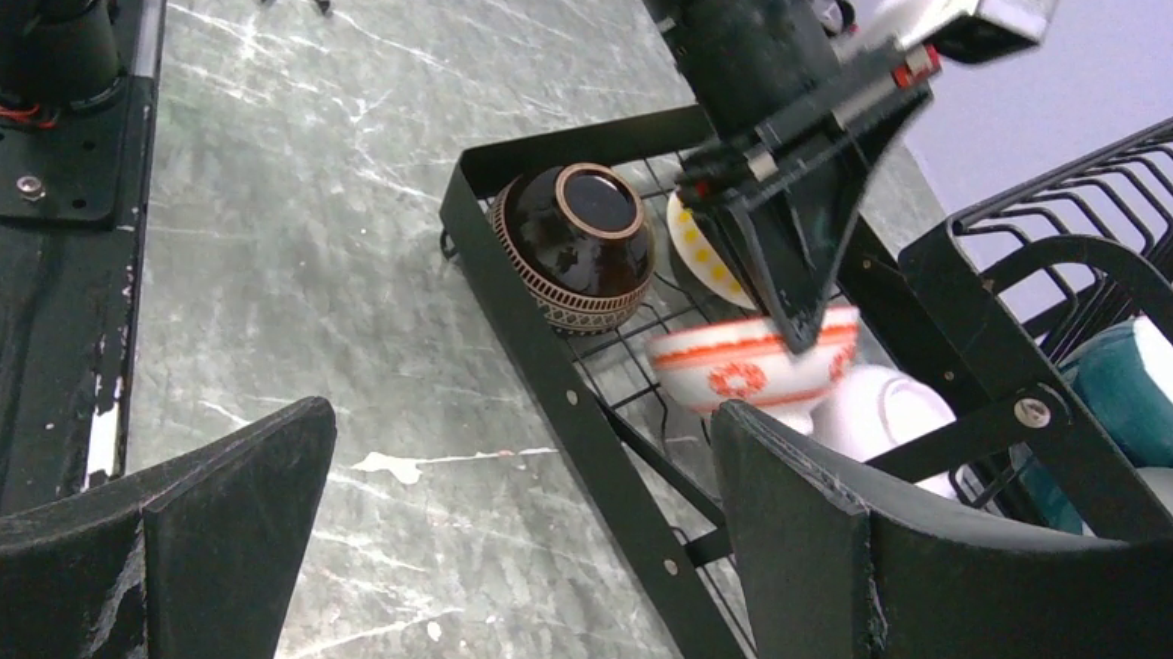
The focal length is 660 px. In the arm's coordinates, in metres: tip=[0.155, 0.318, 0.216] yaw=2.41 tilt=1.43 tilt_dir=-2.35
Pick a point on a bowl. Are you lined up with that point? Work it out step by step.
Bowl: pixel (569, 213)
Spot straight below the gripper: (386, 582)
Offset right in the picture ≈ 0.061 m
Offset up in the picture ≈ 0.179 m
Picture right, in the arm's axes = (cos(yaw), sin(yaw)) = (cos(2.41), sin(2.41)) = (-0.744, 0.668)
Picture up, in the arm's axes = (-sin(yaw), cos(yaw)) = (-0.668, -0.744)
Move = offset right * picture right + offset up * picture up = 0.061 * (-0.744, 0.668) + 0.179 * (-0.668, -0.744) = (-0.165, -0.092) m
Target = tip + move = (0.155, 0.318) + (-0.165, -0.092) = (-0.010, 0.226) m
Length of the move = sqrt((-0.165)^2 + (-0.092)^2) = 0.189 m
Lined up (within 0.02 m)? 0.189 >= 0.02, so no
